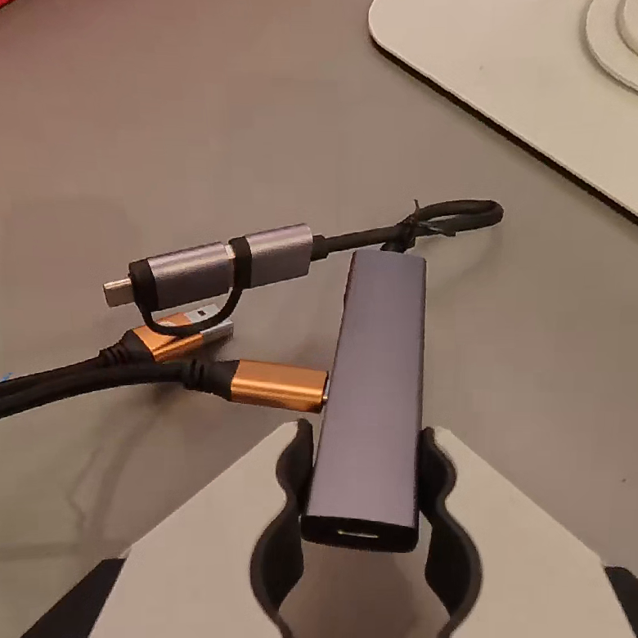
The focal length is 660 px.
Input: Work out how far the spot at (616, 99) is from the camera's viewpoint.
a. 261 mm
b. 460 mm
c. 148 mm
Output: a
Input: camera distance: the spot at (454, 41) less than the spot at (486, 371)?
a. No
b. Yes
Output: a
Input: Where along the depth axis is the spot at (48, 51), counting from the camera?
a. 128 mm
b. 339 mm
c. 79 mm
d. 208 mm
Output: b
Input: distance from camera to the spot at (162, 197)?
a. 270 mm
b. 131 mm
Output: a
